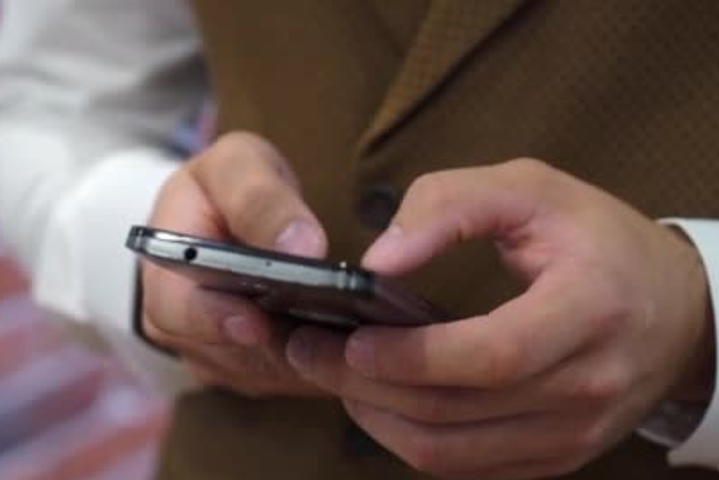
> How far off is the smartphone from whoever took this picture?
439 millimeters
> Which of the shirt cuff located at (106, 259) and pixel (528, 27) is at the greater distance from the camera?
The shirt cuff located at (106, 259)
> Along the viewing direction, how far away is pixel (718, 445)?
554 millimeters
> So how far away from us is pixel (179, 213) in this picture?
566 millimeters
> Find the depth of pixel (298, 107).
607 millimeters
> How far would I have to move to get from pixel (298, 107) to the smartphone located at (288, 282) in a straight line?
180 millimeters
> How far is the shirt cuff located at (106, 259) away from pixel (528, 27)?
210 millimeters
